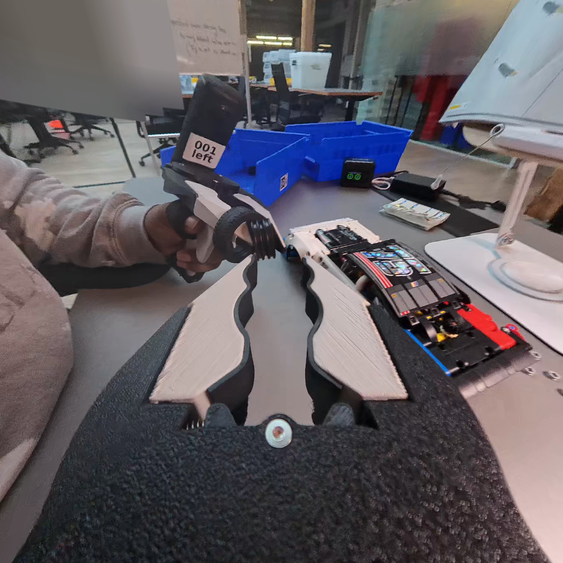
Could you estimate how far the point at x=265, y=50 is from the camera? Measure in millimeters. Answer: 4839 millimetres
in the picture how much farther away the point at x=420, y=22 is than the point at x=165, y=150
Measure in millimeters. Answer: 3271 millimetres
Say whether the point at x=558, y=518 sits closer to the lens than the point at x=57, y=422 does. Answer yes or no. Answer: yes
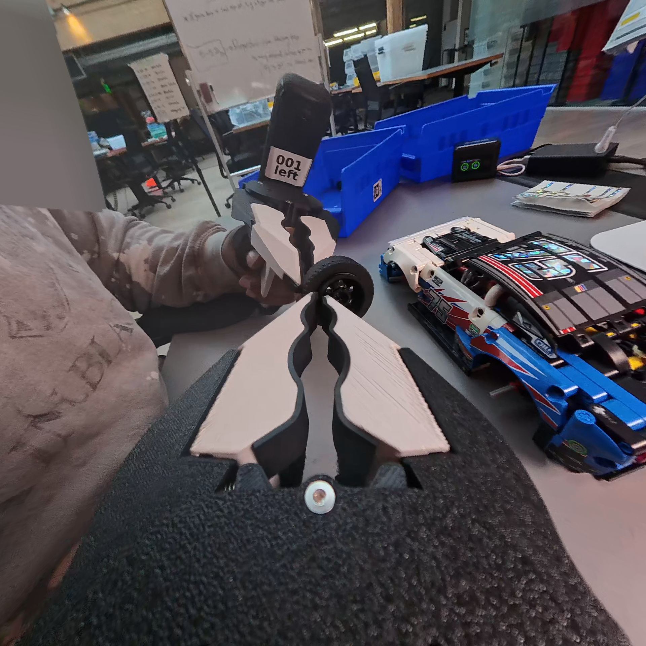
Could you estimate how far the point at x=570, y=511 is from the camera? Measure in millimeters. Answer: 142 millimetres
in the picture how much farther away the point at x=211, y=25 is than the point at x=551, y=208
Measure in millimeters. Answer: 1350 millimetres
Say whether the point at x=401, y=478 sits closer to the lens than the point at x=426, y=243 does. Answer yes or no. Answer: yes
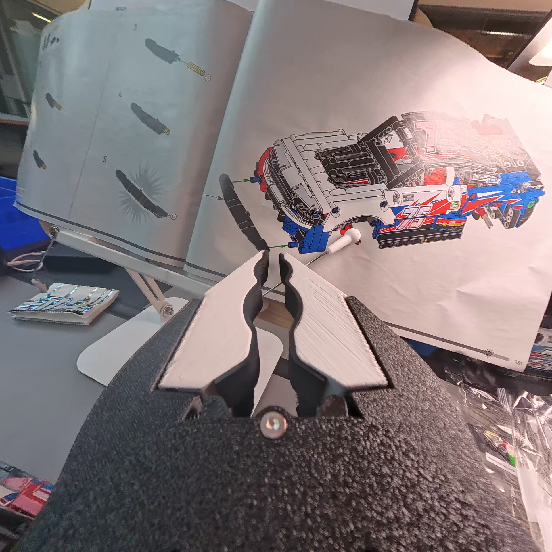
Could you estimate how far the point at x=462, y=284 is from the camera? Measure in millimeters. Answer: 162 millimetres
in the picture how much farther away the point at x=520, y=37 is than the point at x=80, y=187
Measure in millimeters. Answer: 2384 millimetres
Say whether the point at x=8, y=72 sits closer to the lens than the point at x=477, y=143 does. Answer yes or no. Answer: no
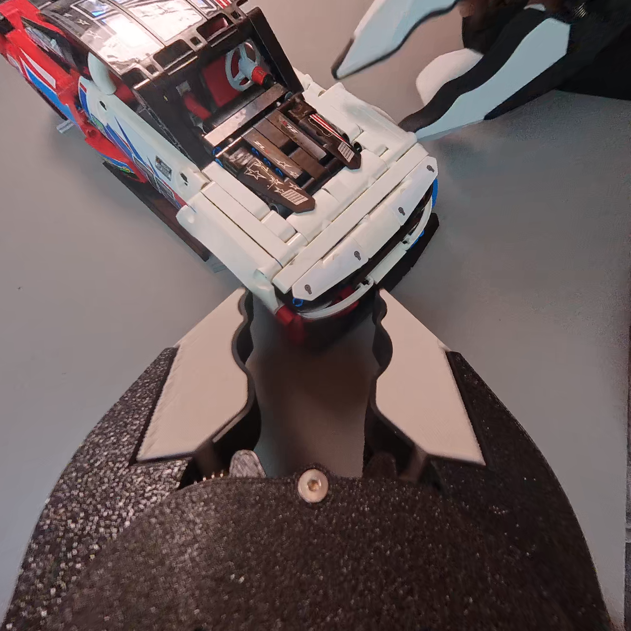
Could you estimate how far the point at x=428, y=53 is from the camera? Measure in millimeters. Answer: 213 millimetres
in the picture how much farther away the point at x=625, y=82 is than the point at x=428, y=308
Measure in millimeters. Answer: 36 millimetres
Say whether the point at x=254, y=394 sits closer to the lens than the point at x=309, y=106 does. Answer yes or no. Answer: yes
